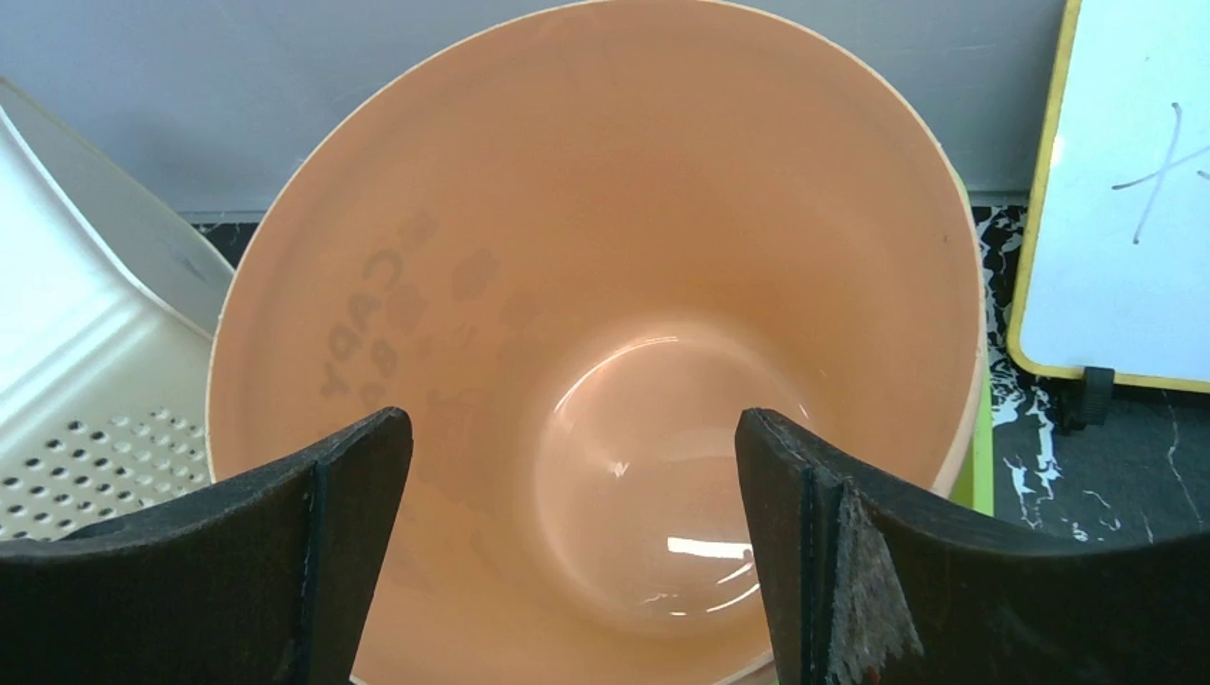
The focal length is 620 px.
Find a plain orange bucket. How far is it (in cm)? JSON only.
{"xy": [619, 236], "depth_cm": 34.0}
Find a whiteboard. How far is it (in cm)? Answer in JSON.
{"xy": [1110, 310], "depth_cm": 32.7}
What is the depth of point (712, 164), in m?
0.276
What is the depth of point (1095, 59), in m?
0.311
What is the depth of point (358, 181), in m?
0.245
